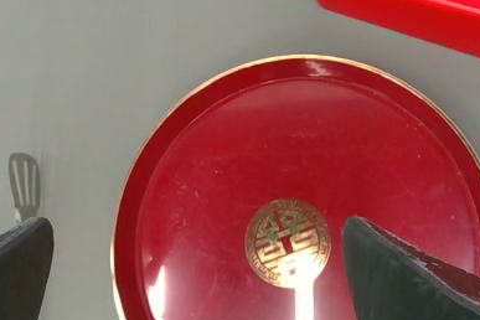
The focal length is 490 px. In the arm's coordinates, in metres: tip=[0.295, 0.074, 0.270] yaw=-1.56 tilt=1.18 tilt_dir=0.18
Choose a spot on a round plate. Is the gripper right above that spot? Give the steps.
Round plate: at (246, 185)
Going straight down, the gripper lands at: (326, 271)
Gap right in the picture ~ -0.062 m
Gap up in the picture ~ 0.073 m
Picture right, in the arm's axes = (cos(yaw), sin(yaw)) = (cos(-1.56), sin(-1.56)) = (0.011, -1.000)
Picture up, in the arm's axes = (-sin(yaw), cos(yaw)) = (1.000, 0.011)
Move = gap right * picture right + gap up * picture up = -0.062 * (0.011, -1.000) + 0.073 * (1.000, 0.011) = (0.072, 0.063) m
New position = tip + move = (0.295, 0.074) + (0.072, 0.063) = (0.367, 0.137) m
Length of the move = sqrt(0.072**2 + 0.063**2) = 0.096 m
Lined up (within 0.02 m)? 0.096 >= 0.02, so no
